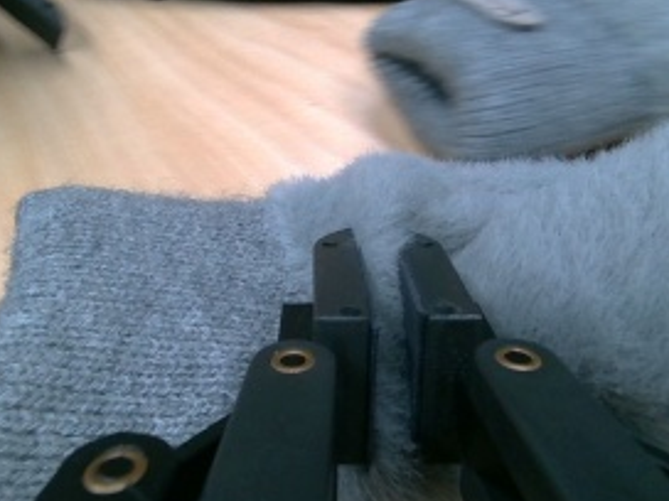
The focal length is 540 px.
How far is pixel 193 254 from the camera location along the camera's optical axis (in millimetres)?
127

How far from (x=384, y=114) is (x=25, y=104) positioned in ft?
0.50

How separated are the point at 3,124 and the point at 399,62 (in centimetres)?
16.4

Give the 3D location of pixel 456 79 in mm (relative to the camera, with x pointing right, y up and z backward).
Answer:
(38, 53, -164)

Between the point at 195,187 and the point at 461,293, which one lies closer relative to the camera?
the point at 461,293

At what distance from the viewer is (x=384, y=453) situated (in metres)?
0.09

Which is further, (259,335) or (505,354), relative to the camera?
(259,335)

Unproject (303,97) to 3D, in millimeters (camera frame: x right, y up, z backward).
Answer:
(-12, 60, -208)

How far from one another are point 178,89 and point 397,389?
172 millimetres

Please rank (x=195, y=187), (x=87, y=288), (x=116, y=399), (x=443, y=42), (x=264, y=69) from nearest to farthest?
(x=116, y=399) → (x=87, y=288) → (x=443, y=42) → (x=195, y=187) → (x=264, y=69)

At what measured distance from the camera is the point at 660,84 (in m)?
0.17

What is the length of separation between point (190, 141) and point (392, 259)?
0.12 meters

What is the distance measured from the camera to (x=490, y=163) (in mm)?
166

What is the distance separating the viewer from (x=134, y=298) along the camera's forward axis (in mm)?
116

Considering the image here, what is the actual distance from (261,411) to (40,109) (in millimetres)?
211

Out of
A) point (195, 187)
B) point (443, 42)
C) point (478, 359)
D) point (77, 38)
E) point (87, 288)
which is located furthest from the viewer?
point (77, 38)

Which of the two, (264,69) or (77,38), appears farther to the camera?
(77,38)

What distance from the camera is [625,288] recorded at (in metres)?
0.11

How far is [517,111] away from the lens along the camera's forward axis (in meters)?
0.16

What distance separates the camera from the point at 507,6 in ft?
0.58

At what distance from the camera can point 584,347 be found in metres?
0.10

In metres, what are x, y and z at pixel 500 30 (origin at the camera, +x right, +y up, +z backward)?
(0.053, 0.070, -0.169)
